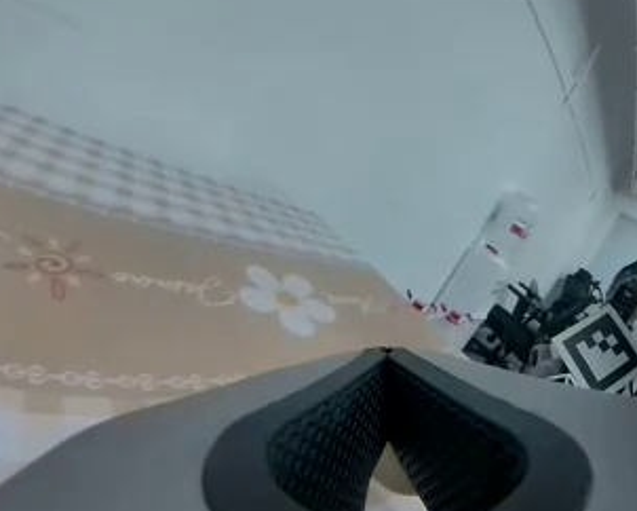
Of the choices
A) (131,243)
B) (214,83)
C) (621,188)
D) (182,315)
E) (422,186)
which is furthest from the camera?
(621,188)

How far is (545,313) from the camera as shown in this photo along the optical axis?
93.32 inches

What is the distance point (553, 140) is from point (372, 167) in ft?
5.464

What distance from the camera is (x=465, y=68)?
44.76 inches

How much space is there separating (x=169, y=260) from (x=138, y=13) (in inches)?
24.88

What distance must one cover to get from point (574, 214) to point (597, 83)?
153.2 centimetres

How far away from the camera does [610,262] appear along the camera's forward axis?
11.155 feet

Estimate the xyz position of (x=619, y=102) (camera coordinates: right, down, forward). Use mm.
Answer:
(2965, -1424, 2040)

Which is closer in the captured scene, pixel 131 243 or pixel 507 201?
pixel 131 243

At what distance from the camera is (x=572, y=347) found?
205 millimetres

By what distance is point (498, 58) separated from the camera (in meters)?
1.180

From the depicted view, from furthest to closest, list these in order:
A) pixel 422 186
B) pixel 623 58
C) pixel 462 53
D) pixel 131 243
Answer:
pixel 623 58 > pixel 422 186 > pixel 462 53 > pixel 131 243

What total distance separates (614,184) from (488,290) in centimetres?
334.7

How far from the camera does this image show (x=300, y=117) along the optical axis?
97.3 centimetres

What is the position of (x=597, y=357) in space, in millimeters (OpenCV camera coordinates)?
(210, 92, 192)

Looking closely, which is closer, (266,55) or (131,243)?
(131,243)

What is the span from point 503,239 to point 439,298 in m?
0.595

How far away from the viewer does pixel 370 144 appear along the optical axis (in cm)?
116.2

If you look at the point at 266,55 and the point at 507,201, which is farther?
the point at 507,201

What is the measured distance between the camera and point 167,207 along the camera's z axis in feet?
2.061

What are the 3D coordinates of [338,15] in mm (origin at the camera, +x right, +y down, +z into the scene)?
(34, -736, 815)

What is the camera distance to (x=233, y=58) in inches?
30.71

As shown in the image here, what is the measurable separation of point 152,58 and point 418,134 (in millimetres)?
1024
